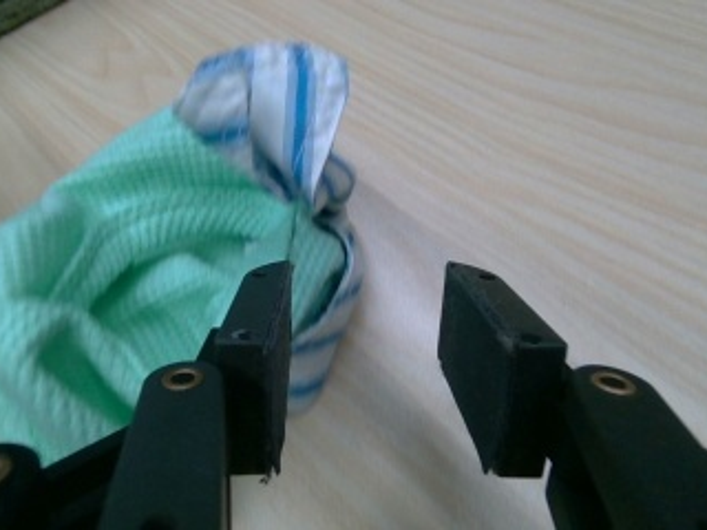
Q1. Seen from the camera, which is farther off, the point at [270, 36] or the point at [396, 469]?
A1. point at [270, 36]

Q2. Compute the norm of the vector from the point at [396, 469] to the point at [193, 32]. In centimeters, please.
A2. 23.4

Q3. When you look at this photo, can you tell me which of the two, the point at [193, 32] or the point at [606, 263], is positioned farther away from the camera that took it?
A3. point at [193, 32]

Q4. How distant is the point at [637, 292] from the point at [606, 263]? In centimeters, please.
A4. 1.2

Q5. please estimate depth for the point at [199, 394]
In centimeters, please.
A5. 6.4

